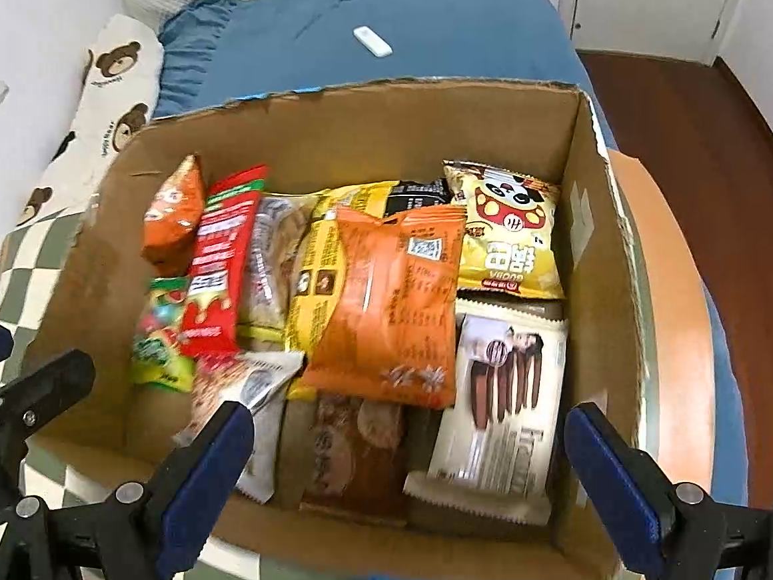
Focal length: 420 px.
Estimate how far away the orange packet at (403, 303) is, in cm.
22.3
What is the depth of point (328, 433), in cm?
22.9
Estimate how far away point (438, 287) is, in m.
0.220
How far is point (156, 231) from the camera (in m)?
0.264
